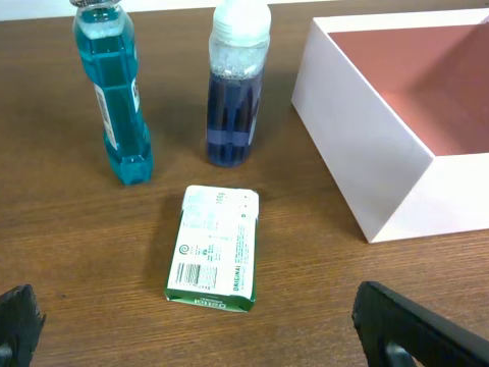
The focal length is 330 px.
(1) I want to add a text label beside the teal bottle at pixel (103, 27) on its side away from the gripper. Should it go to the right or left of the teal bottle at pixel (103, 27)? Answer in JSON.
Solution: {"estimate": "left"}
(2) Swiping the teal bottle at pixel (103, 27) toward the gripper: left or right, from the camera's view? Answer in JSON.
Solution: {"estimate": "right"}
